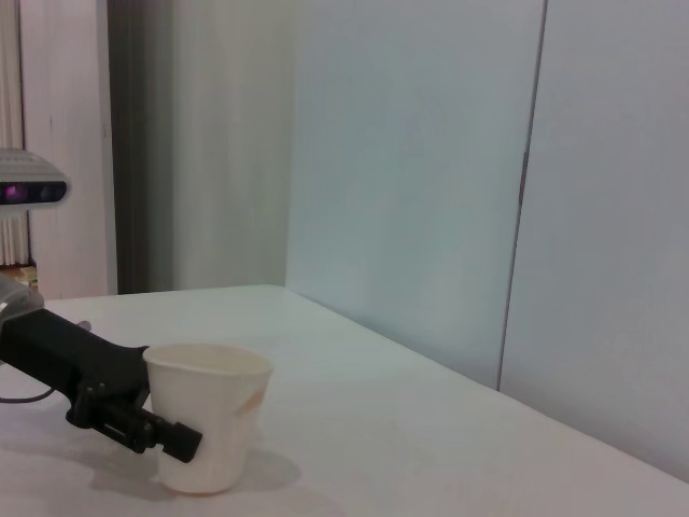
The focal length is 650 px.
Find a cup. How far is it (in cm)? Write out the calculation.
Location: (207, 414)
Opposite edges: (208, 344), (208, 493)
Size in the image = 493 - 344 = 149 px
Physical size ≈ 9.6 cm
Distance = focal length * physical size / size in the image = 650 * 9.6 / 149 = 41.9 cm
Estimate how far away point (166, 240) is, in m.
1.521
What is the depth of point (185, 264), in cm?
144.6
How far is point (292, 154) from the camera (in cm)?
85.1
